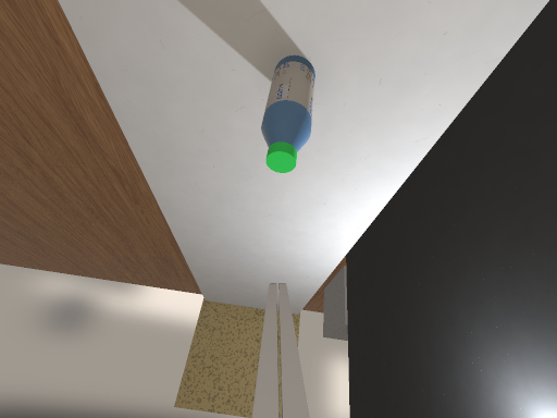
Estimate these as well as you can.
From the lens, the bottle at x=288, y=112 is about 26.3 centimeters away.
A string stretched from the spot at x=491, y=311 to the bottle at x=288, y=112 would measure 64.5 centimeters.
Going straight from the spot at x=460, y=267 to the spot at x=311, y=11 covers 70.4 centimeters.
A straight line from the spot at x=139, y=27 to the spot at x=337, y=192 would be 40.0 centimeters long.
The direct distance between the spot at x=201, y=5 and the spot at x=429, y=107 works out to 30.7 centimeters.
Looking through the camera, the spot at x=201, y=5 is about 29.1 centimeters away.
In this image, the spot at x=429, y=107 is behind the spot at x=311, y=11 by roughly 7.4 centimeters.
